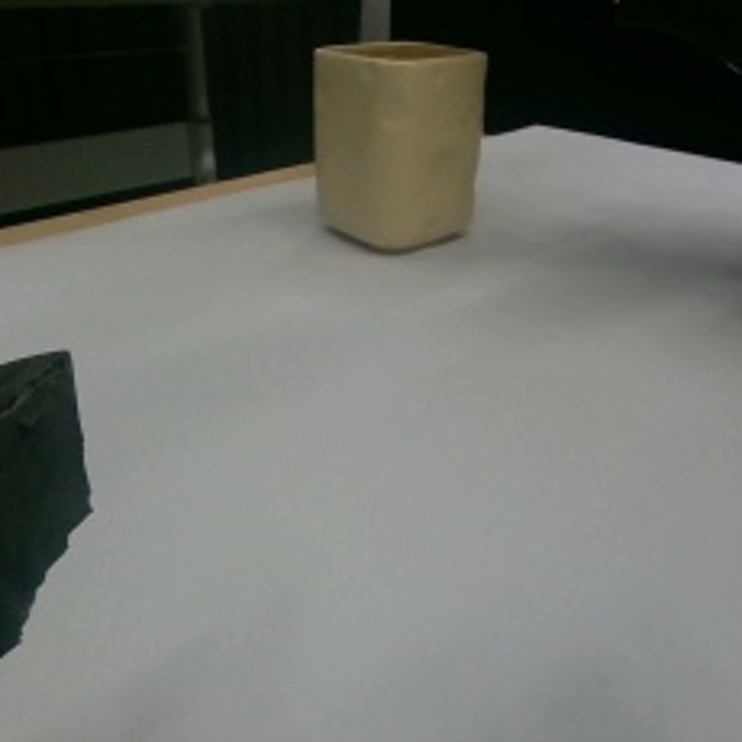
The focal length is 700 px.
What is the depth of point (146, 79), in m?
1.988
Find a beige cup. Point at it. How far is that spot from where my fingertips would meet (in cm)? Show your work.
Where the fingertips would meet: at (421, 401), depth ~ 11.4 cm
Beige cup: at (398, 143), depth ~ 39.6 cm
Forward = object depth - fingertip depth = 39.6 - 11.4 = 28.2 cm
Right of the fingertips ~ 1.1 cm
Down from the fingertips ~ -12.7 cm
Distance = sqrt(forward**2 + right**2 + down**2) = sqrt(28.2**2 + 1.1**2 + (-12.7)**2) = 30.9 cm
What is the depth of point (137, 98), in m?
1.993
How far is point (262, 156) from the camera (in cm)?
223.8
